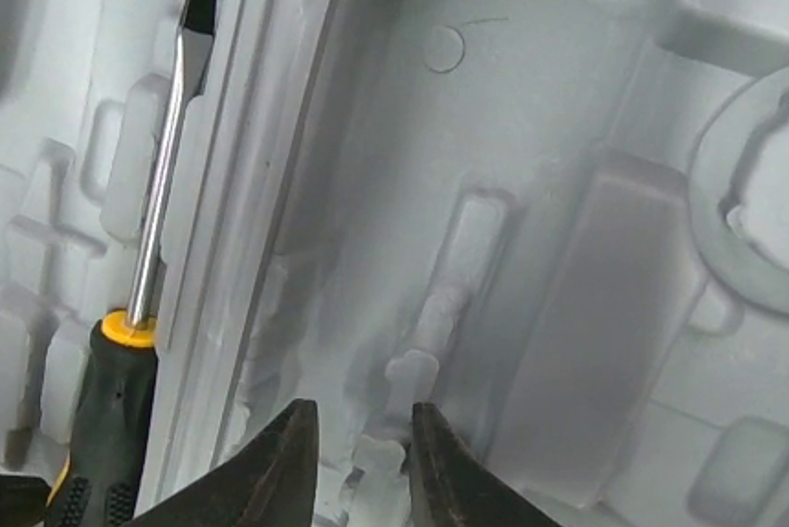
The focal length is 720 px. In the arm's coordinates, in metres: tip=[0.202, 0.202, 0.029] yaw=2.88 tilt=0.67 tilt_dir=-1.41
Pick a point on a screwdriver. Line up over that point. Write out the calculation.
Screwdriver: pixel (94, 493)
Where the gripper would land: (366, 416)
Offset right in the picture ≈ -0.064 m
Offset up in the picture ≈ -0.023 m
Picture right, in the arm's axes = (cos(yaw), sin(yaw)) = (cos(2.88), sin(2.88)) = (-0.966, 0.259)
Picture up, in the arm's axes = (-sin(yaw), cos(yaw)) = (-0.259, -0.966)
Move = offset right × picture right + offset up × picture up = -0.064 × (-0.966, 0.259) + (-0.023) × (-0.259, -0.966) = (0.068, 0.006) m
Goal = tip + move = (0.202, 0.202) + (0.068, 0.006) = (0.270, 0.208) m
Length of the move = √(0.068² + 0.006²) = 0.068 m
Already lined up (within 0.02 m)? 0.068 ≥ 0.02, so no
